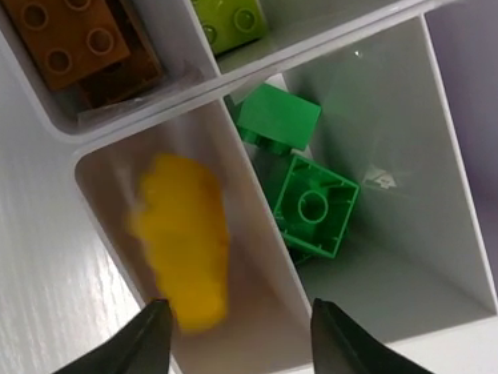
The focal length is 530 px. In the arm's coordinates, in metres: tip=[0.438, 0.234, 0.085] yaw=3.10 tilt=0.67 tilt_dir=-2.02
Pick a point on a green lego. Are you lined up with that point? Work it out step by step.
Green lego: pixel (313, 200)
Where the gripper would land if lowered straight down: (218, 287)
Gap right in the image ≈ 0.047 m
Gap up in the image ≈ 0.021 m
Image right, in the arm's axes = (cos(yaw), sin(yaw)) = (cos(3.10), sin(3.10)) = (-0.999, 0.042)
Image up, in the arm's axes = (-sin(yaw), cos(yaw)) = (-0.042, -0.999)
Move = gap right × image right + gap up × image up = 0.047 × (-0.999, 0.042) + 0.021 × (-0.042, -0.999) = (-0.048, -0.019) m
Goal = tip + move = (0.438, 0.234) + (-0.048, -0.019) = (0.390, 0.215) m
Length of the move = √((-0.048)² + (-0.019)²) = 0.052 m
Lined up (within 0.02 m)? 0.052 ≥ 0.02, so no
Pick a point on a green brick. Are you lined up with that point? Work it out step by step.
Green brick: pixel (272, 113)
Where the gripper would land if lowered straight down: (218, 287)
Gap right in the image ≈ 0.032 m
Gap up in the image ≈ 0.054 m
Image right, in the arm's axes = (cos(yaw), sin(yaw)) = (cos(3.10), sin(3.10)) = (-0.999, 0.042)
Image up, in the arm's axes = (-sin(yaw), cos(yaw)) = (-0.042, -0.999)
Move = gap right × image right + gap up × image up = 0.032 × (-0.999, 0.042) + 0.054 × (-0.042, -0.999) = (-0.034, -0.053) m
Goal = tip + move = (0.438, 0.234) + (-0.034, -0.053) = (0.404, 0.181) m
Length of the move = √((-0.034)² + (-0.053)²) = 0.063 m
Lined up (within 0.02 m)? 0.063 ≥ 0.02, so no
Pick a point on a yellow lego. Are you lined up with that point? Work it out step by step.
Yellow lego: pixel (180, 220)
Where the gripper would land if lowered straight down: (218, 287)
Gap right in the image ≈ -0.012 m
Gap up in the image ≈ 0.024 m
Image right, in the arm's axes = (cos(yaw), sin(yaw)) = (cos(3.10), sin(3.10)) = (-0.999, 0.042)
Image up, in the arm's axes = (-sin(yaw), cos(yaw)) = (-0.042, -0.999)
Move = gap right × image right + gap up × image up = -0.012 × (-0.999, 0.042) + 0.024 × (-0.042, -0.999) = (0.011, -0.024) m
Goal = tip + move = (0.438, 0.234) + (0.011, -0.024) = (0.449, 0.210) m
Length of the move = √(0.011² + (-0.024)²) = 0.026 m
Lined up (within 0.02 m)? 0.026 ≥ 0.02, so no
